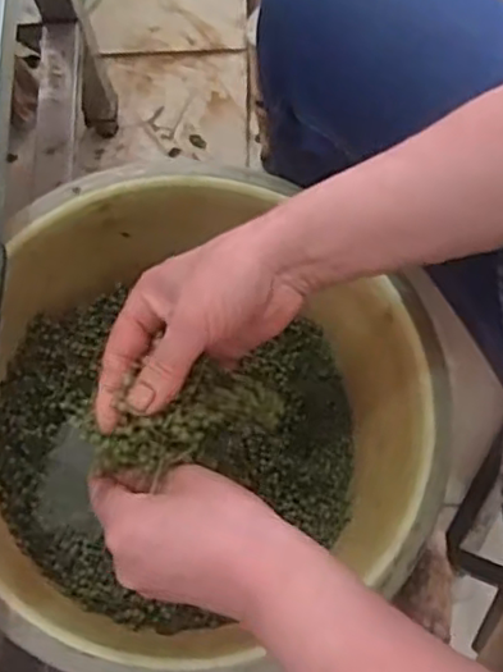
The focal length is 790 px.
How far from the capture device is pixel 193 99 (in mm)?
1056

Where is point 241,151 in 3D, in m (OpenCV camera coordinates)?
(-0.013, -0.239, 1.025)

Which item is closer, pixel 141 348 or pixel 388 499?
pixel 141 348

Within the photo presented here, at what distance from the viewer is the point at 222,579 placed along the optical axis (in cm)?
38.5

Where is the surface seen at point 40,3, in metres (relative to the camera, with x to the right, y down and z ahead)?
(-0.215, -0.338, 0.807)

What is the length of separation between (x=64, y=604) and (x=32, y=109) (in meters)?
0.695

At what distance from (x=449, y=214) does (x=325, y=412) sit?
32.0 cm

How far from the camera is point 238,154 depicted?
1.025 meters

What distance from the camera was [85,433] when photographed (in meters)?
0.451

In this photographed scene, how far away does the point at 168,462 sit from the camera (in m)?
0.431

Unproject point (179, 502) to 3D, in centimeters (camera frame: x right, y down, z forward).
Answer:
(-3.6, 8.4, 39.7)

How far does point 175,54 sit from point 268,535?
33.97 inches

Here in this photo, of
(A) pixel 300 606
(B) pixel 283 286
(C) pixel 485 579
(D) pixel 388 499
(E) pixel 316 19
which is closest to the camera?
(A) pixel 300 606

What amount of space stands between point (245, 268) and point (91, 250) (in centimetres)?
27.7

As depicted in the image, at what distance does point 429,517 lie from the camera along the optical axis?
1.762ft

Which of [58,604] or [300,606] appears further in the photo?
[58,604]

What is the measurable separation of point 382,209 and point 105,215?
11.17 inches

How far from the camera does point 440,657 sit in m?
0.350

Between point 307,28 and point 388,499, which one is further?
point 388,499

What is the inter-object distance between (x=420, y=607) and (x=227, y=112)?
2.225 ft

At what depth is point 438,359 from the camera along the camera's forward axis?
574mm

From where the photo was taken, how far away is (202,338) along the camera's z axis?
40.9cm

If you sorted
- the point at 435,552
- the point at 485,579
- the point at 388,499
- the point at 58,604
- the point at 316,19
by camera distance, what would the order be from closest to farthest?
1. the point at 316,19
2. the point at 58,604
3. the point at 388,499
4. the point at 435,552
5. the point at 485,579
